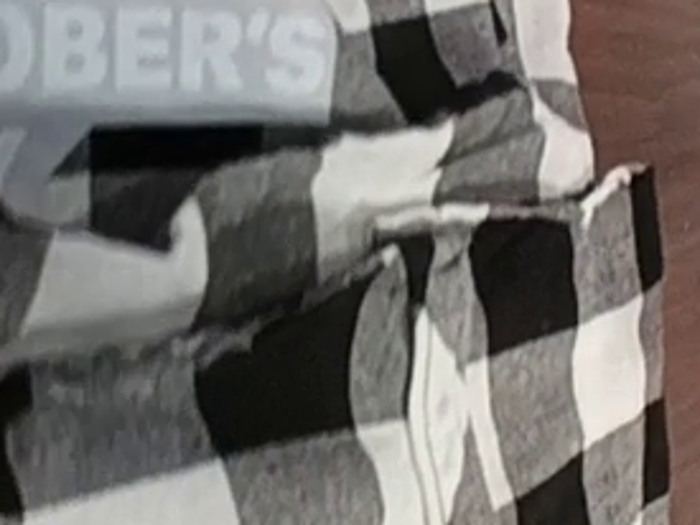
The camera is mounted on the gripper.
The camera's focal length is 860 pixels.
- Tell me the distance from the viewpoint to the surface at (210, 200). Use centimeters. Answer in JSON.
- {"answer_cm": 15.1}
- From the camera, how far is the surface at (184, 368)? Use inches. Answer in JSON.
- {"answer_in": 5.6}
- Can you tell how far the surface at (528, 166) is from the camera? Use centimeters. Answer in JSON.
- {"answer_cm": 22.0}
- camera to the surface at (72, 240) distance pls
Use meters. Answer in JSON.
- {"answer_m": 0.117}
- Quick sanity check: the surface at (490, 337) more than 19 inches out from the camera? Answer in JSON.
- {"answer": false}
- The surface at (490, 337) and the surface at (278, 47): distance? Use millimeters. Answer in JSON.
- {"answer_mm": 90}
